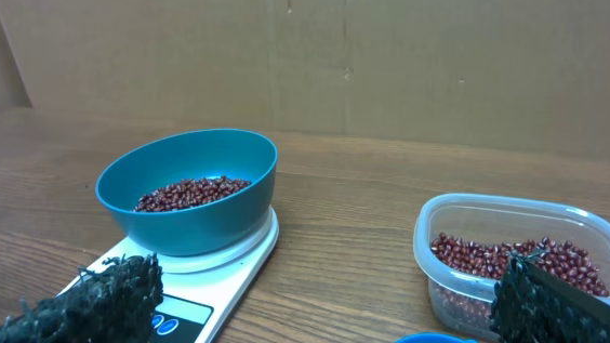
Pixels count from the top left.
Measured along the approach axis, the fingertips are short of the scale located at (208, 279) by 160 millimeters.
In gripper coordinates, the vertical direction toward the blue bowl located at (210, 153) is down.
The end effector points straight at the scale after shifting 112 millimeters left and 165 millimeters down.
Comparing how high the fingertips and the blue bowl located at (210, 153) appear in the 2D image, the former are lower.
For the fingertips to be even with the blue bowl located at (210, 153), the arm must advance 307 millimeters.
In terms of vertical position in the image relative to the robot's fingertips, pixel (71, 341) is further down.
